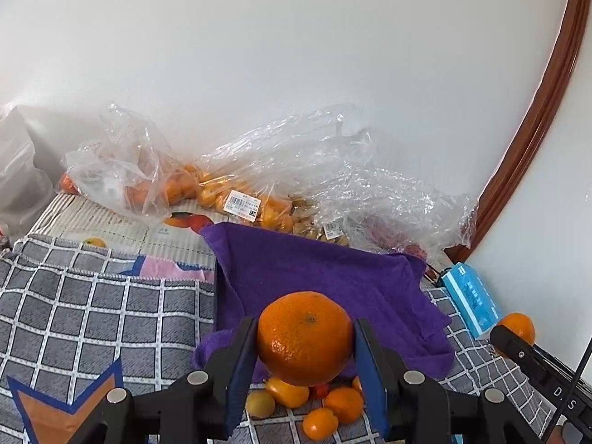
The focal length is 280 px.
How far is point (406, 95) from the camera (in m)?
0.46
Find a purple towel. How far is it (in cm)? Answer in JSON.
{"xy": [263, 265], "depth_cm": 37.7}
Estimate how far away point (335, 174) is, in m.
0.47
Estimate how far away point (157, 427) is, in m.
0.06
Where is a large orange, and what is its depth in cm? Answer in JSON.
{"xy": [303, 330], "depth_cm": 10.4}
